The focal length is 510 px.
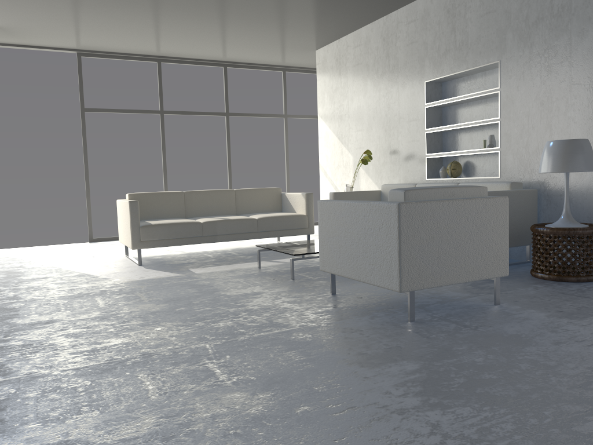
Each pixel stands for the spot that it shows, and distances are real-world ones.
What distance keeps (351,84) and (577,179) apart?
322 cm

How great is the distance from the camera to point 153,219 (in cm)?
514

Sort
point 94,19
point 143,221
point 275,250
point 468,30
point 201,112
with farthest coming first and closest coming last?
point 201,112 → point 94,19 → point 143,221 → point 468,30 → point 275,250

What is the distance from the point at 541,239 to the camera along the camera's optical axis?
11.3ft

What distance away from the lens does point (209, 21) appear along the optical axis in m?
5.63

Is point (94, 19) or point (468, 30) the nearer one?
point (468, 30)

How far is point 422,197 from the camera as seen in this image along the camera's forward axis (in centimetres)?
259

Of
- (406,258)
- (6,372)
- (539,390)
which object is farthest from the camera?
(406,258)

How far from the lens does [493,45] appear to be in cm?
438

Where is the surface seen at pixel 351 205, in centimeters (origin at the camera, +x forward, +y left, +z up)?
(281, -30, 9)

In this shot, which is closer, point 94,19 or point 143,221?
point 143,221

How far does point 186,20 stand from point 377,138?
248cm

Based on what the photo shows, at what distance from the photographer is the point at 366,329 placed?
96.0 inches

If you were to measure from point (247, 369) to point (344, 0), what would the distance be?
4270 millimetres

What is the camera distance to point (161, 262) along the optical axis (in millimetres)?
4841

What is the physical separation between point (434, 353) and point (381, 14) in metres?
4.51

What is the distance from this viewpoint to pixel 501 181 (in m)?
4.15

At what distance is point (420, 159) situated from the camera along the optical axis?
529 centimetres

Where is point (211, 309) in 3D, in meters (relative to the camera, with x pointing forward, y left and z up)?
(2.94, 0.49, -0.50)

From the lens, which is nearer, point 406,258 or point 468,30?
point 406,258

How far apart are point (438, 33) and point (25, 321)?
4270 millimetres

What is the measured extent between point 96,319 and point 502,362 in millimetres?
2051

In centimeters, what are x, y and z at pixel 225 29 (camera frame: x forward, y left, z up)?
(597, 82, 224)
